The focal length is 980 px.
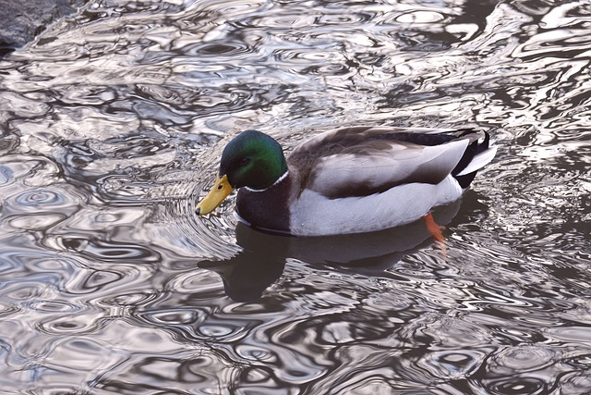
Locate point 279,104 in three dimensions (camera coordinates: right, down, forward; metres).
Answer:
(-0.12, -0.69, 7.29)

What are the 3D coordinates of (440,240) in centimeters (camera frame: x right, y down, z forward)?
(88, 26, 591)

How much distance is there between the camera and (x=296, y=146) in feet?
20.7

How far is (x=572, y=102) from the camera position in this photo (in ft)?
23.5

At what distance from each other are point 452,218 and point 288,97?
6.01 ft

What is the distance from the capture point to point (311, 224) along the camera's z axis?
5914mm

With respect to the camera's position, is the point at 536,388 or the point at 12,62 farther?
the point at 12,62

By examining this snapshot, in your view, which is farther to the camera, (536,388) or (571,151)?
(571,151)

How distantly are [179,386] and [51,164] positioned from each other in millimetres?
2505

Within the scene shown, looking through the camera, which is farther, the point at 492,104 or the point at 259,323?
the point at 492,104

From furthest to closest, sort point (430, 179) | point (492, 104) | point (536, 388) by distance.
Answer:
point (492, 104), point (430, 179), point (536, 388)

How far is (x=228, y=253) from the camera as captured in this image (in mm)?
5805

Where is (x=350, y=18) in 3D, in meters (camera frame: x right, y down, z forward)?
(0.49, -1.58, 8.66)

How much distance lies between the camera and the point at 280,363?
4.77 meters

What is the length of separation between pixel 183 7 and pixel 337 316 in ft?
15.4

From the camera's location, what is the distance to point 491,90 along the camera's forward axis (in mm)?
7371

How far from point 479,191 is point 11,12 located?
184 inches

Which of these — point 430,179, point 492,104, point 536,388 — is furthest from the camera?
point 492,104

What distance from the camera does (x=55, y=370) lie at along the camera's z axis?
15.6ft

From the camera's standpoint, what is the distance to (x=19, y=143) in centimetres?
686

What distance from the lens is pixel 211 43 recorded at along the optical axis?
27.3 ft

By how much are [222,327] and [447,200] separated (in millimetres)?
1928

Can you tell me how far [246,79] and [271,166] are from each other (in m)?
1.95
